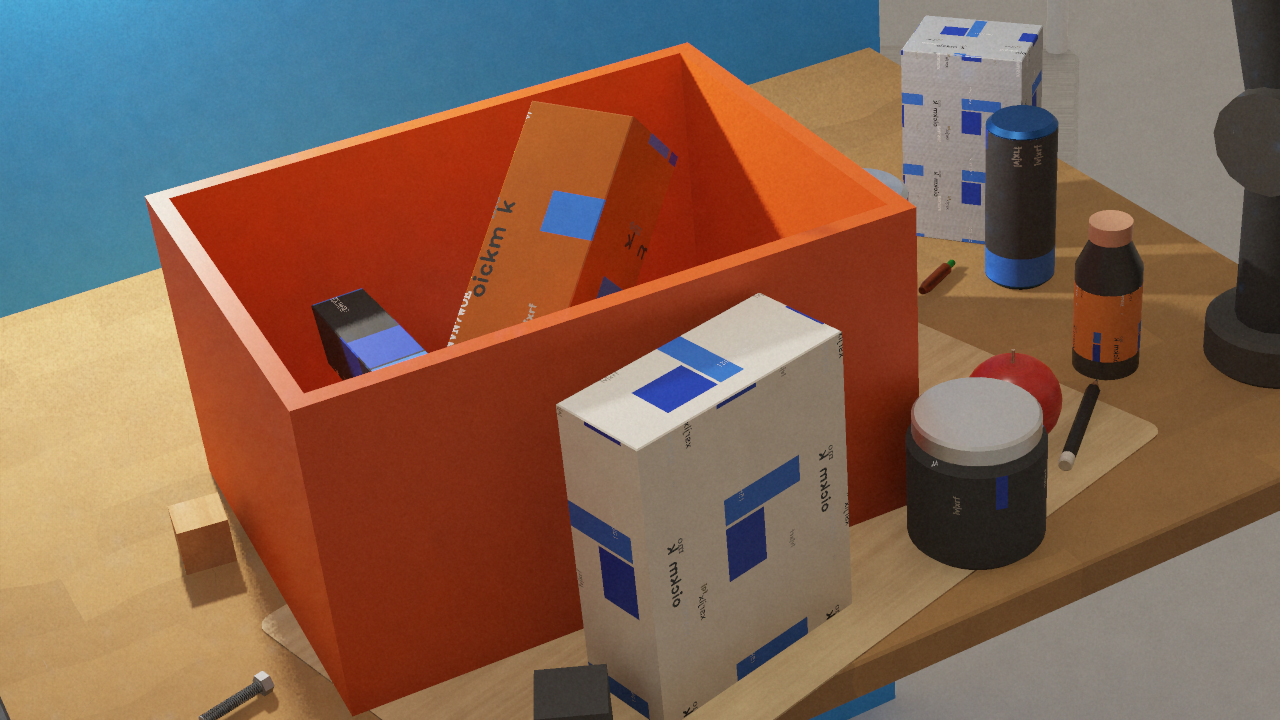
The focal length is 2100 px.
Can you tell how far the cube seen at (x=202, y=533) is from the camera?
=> approximately 4.5 ft
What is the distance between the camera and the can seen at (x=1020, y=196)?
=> approximately 5.1 ft
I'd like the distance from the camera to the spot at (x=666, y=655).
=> approximately 3.9 ft
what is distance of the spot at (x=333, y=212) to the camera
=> approximately 4.7 ft
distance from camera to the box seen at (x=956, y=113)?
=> approximately 5.3 ft
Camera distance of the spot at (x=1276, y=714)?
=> approximately 7.8 ft
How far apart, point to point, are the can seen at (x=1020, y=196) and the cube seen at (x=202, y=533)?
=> approximately 2.1 ft
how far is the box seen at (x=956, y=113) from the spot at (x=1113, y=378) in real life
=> approximately 0.8 ft
